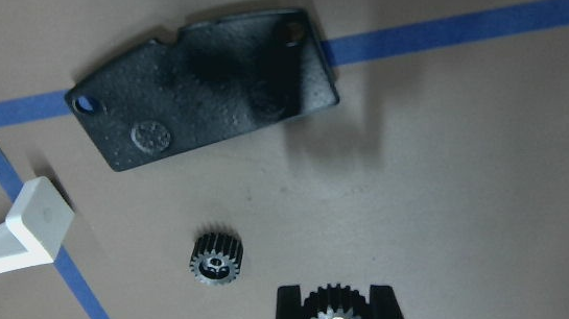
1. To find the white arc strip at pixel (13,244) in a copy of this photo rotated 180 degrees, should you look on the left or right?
right
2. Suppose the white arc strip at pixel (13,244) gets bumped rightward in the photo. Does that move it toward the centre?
yes
